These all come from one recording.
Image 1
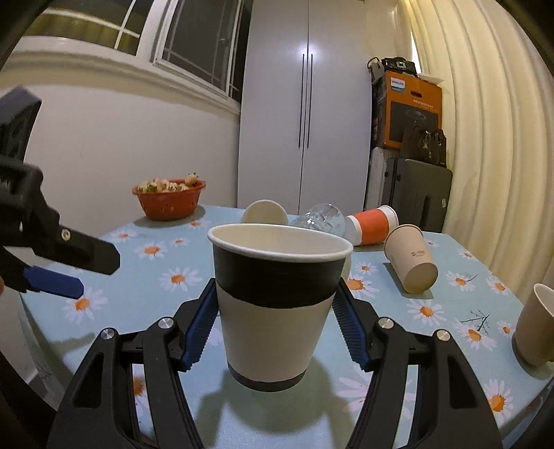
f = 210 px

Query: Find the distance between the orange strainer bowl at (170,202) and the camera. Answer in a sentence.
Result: Looking through the camera, the orange strainer bowl at (170,202) is about 40.7 centimeters away.
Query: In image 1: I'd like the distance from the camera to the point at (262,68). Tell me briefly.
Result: The scene depth at the point at (262,68) is 133.1 centimeters.
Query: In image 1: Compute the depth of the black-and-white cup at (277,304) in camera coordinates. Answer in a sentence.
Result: The camera is separated from the black-and-white cup at (277,304) by 8.1 centimeters.
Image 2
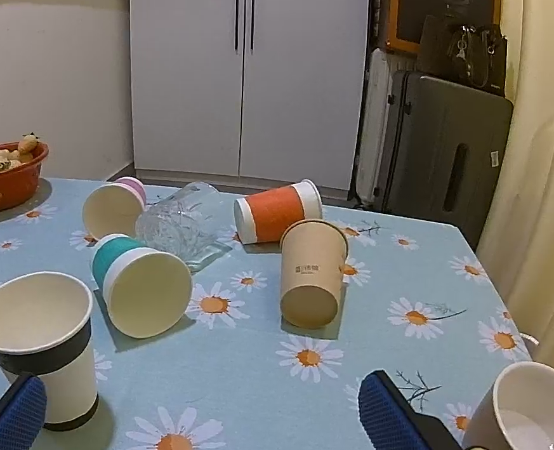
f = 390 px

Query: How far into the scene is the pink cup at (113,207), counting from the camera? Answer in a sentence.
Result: Seen from the camera, the pink cup at (113,207) lies at a depth of 41.8 centimeters.
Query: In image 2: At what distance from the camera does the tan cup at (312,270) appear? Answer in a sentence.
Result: Measured from the camera, the tan cup at (312,270) is 33.2 centimeters away.
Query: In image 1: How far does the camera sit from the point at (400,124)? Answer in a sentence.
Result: The camera's distance to the point at (400,124) comes out to 105.3 centimeters.
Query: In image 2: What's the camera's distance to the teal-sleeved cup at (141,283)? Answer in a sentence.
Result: As far as I can tell, the teal-sleeved cup at (141,283) is 28.8 centimeters from the camera.
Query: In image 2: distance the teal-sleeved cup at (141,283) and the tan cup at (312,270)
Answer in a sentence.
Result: As the crow flies, the teal-sleeved cup at (141,283) to the tan cup at (312,270) is 14.3 centimeters.
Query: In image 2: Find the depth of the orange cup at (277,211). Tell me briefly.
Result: The depth of the orange cup at (277,211) is 44.6 centimeters.
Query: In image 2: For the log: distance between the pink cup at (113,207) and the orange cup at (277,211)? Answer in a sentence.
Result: The actual distance between the pink cup at (113,207) and the orange cup at (277,211) is close to 18.9 centimeters.
